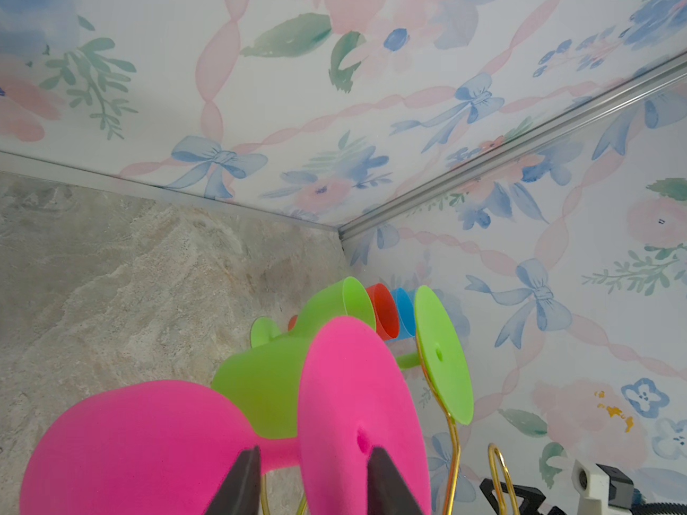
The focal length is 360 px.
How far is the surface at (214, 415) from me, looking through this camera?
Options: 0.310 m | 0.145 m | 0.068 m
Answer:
0.145 m
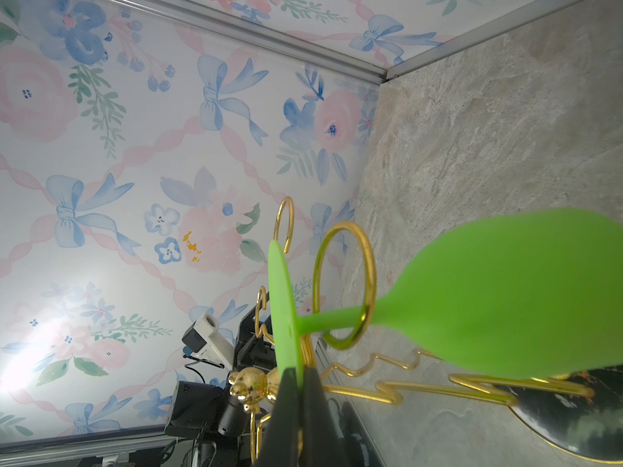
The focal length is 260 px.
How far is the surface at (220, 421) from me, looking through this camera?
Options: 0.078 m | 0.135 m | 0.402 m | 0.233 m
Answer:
0.402 m
